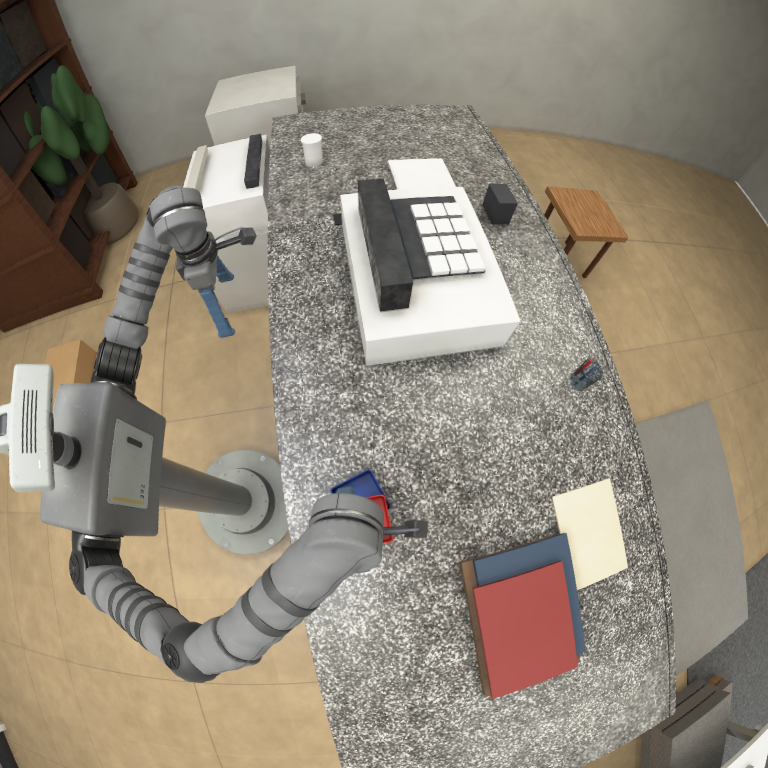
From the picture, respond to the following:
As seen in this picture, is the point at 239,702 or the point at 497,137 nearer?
the point at 239,702

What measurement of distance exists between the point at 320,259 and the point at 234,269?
0.828 meters

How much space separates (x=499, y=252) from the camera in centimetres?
129.9

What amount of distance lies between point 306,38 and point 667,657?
4138 millimetres

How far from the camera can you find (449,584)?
89.4cm

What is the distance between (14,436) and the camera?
386 mm

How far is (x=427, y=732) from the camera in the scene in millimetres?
723

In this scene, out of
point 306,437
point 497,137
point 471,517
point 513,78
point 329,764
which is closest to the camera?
point 471,517

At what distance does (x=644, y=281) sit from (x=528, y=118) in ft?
6.774

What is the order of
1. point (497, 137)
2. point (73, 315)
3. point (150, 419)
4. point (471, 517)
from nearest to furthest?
1. point (150, 419)
2. point (471, 517)
3. point (73, 315)
4. point (497, 137)

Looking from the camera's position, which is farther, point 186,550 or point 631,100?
point 631,100

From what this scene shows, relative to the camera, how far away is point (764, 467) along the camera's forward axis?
75.09 inches

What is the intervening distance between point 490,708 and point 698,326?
313.9 centimetres

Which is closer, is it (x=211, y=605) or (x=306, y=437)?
(x=306, y=437)

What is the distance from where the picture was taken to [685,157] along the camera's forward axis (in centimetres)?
330.2

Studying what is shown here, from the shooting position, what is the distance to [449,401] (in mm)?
1081

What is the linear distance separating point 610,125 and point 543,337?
3888 millimetres

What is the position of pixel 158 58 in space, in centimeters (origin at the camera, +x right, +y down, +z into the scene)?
(-177.3, -255.9, 177.0)

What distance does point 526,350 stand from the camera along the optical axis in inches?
45.40

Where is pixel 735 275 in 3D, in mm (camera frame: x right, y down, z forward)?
(3761, -1161, 2646)

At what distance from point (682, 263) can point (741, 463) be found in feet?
6.095

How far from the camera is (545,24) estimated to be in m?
1.952

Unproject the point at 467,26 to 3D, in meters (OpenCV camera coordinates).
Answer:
(0.684, -2.931, 2.032)
